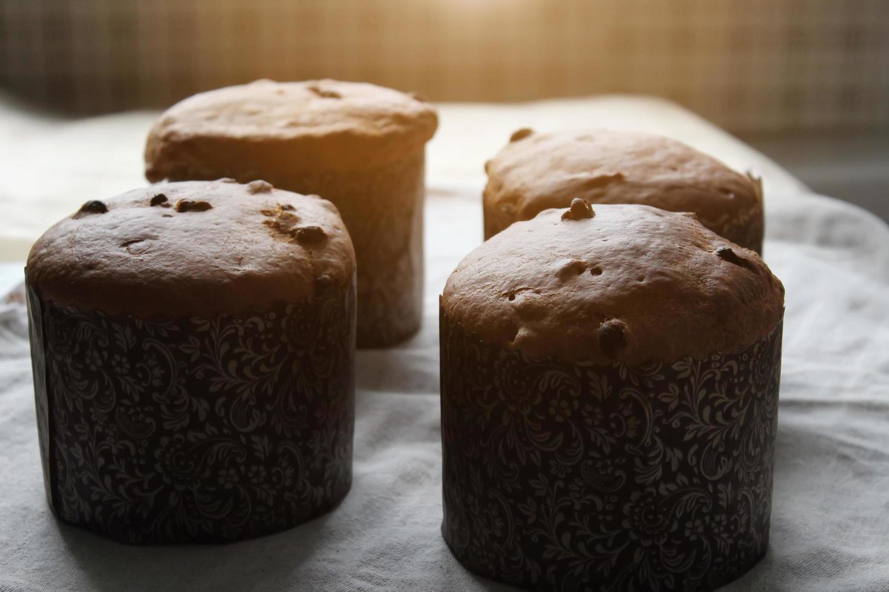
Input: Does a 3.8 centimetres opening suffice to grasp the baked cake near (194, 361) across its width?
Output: No
